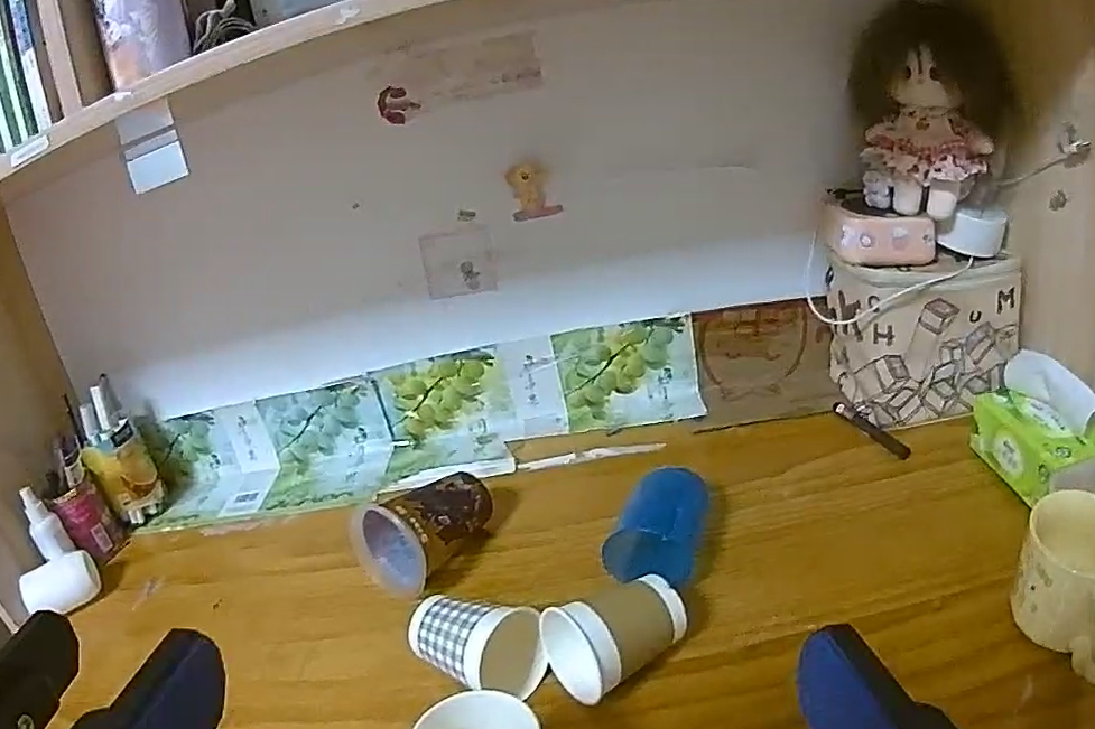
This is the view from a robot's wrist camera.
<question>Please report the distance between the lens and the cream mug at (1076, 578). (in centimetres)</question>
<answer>31.7 centimetres</answer>
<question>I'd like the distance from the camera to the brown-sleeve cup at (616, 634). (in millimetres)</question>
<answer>419 millimetres</answer>
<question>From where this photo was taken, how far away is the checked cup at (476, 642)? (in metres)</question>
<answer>0.428 metres</answer>
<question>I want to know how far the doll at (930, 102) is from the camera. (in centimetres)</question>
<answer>50.2 centimetres</answer>
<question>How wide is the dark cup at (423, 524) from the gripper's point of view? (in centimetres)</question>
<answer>7.0 centimetres</answer>
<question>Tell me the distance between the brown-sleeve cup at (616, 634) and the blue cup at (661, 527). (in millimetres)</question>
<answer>105 millimetres</answer>
